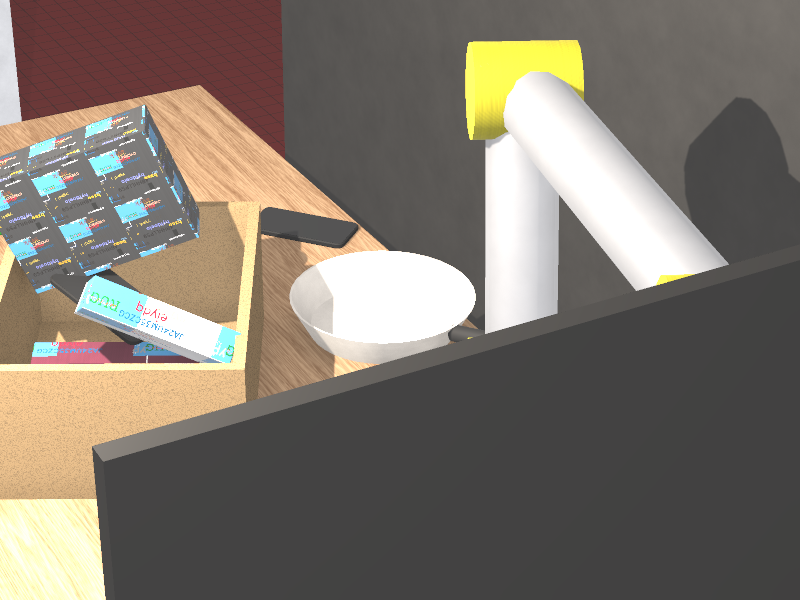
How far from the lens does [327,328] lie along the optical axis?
96.52 inches

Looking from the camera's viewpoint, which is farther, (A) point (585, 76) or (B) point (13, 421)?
(A) point (585, 76)

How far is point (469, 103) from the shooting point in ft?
6.537

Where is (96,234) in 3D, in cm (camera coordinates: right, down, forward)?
(-36.2, -7.8, 226.4)

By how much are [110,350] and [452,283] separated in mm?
503

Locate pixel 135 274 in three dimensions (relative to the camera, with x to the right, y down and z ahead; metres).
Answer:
(-0.339, -0.033, 2.432)

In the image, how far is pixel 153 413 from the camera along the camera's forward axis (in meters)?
2.077

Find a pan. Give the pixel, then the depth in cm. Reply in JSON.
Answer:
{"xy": [383, 305], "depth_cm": 250.4}

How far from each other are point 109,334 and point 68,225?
0.228 meters

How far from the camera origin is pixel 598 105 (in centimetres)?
237.4

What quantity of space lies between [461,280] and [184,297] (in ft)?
1.186

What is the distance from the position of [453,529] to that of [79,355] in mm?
916

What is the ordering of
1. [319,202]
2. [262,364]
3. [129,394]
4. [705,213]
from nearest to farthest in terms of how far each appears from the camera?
1. [129,394]
2. [705,213]
3. [262,364]
4. [319,202]

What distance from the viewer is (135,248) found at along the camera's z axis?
89.83 inches

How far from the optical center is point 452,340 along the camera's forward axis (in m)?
2.382

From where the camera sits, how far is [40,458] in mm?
2104

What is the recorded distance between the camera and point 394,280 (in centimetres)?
254.6

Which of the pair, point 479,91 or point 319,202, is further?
point 319,202
